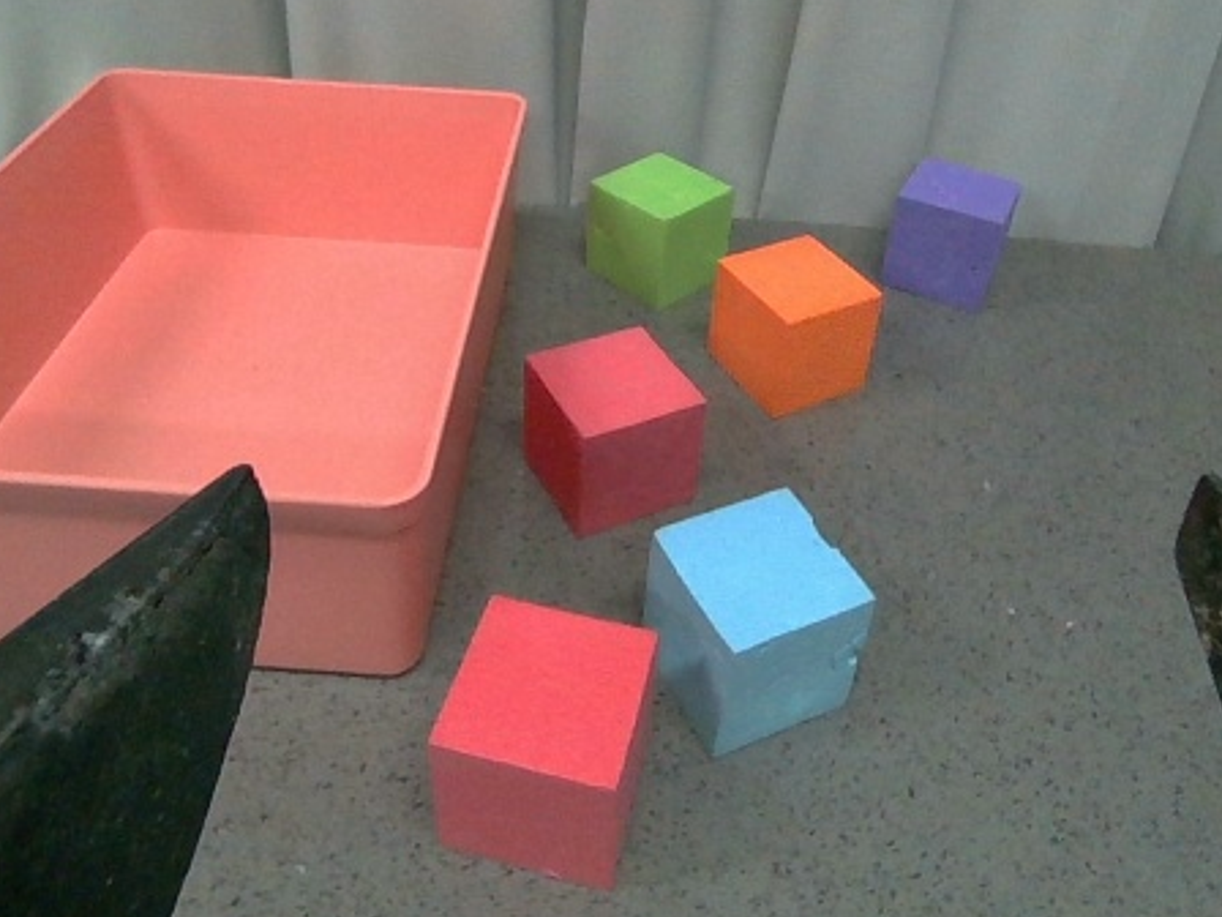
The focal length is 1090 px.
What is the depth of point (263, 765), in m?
0.372
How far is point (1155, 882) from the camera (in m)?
0.356
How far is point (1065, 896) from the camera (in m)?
0.351
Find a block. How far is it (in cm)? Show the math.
Position in the image: (546, 716)
Edges: (509, 863), (570, 611)
Span in the image = sqrt((570 - 509)**2 + (863 - 611)**2) = 259 px
Real span ~ 8.0 cm
Depth = focal length * real span / span in the image = 1090 * 8.0 / 259 = 33.7 cm
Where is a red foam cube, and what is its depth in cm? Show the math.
Position in the image: (612, 410)
Edges: (592, 340), (640, 516)
Span in the image = sqrt((640 - 592)**2 + (516 - 340)**2) = 182 px
Real span ~ 8.0 cm
Depth = focal length * real span / span in the image = 1090 * 8.0 / 182 = 47.9 cm
